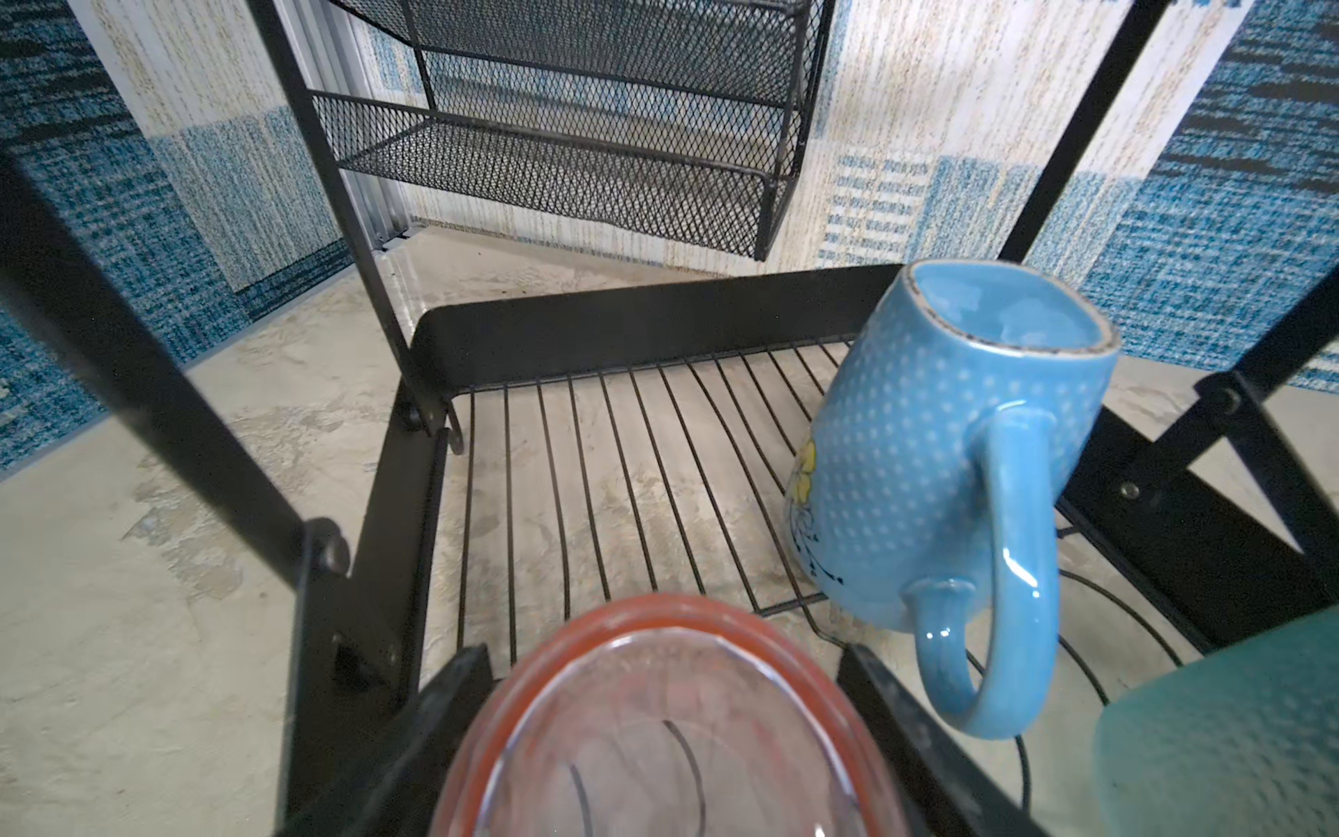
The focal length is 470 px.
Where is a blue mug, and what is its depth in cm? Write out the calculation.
Location: (955, 420)
Edge pixels: (797, 459), (1052, 511)
Size in pixels = √((1052 − 797)² + (511 − 459)²) = 260 px
True size ≈ 7.6 cm
Distance = focal length × true size ÷ size in pixels = 470 × 7.6 ÷ 260 = 13.7 cm
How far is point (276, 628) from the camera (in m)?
0.19
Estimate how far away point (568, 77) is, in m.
0.38
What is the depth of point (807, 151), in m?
0.37
